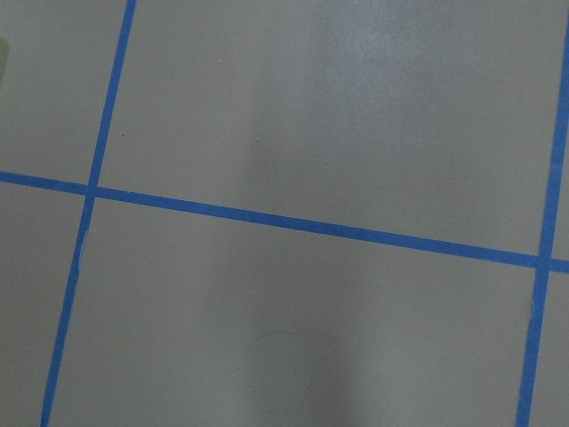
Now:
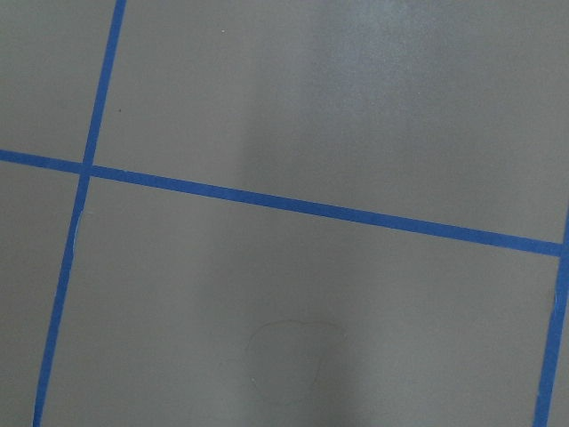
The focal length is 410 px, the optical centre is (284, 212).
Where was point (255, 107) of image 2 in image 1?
[250, 131]
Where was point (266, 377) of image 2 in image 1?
[262, 386]
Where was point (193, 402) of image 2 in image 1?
[193, 411]
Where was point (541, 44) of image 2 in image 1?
[514, 70]
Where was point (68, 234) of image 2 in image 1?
[75, 252]
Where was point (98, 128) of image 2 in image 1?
[102, 152]
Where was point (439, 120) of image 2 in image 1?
[421, 141]
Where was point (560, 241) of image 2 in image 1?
[536, 253]
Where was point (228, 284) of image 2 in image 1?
[225, 297]
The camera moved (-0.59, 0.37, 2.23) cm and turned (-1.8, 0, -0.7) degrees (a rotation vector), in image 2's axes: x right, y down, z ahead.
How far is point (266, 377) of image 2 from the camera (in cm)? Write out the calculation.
In image 1: (262, 386)
Lens distortion: small
Without the rotation = (262, 386) rotated by (1.8, 0, 0.7) degrees = (260, 371)
Disparity in x = 260 - 266 = -6 px, too small to triangulate
Depth ~ 33.7 cm
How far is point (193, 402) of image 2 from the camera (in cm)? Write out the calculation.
In image 1: (193, 411)
Lens distortion: small
Without the rotation = (193, 411) rotated by (1.8, 0, 0.7) degrees = (192, 394)
Disparity in y = 394 - 402 = -8 px, too small to triangulate
Depth ~ 34.4 cm
